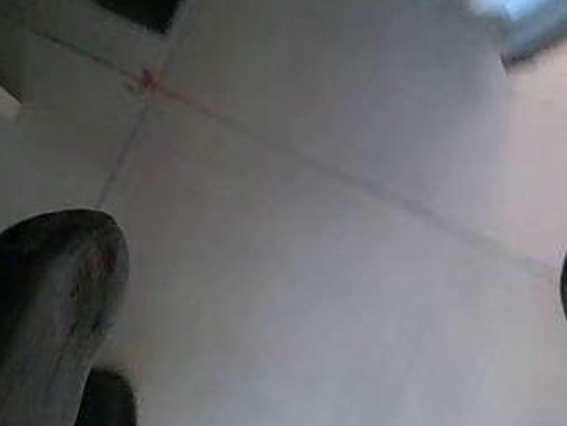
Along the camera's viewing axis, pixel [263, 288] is 67.1 cm out.
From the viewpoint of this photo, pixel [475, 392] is 69.1 cm away.
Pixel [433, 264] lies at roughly 69.3 cm from the camera.
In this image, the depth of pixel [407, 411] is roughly 68.3 cm.
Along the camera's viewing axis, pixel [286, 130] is 69.3 cm out.
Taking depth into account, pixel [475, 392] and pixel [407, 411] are 7.2 cm apart.
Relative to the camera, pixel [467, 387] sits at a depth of 69.0 cm.
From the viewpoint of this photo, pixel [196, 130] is 67.7 cm away.
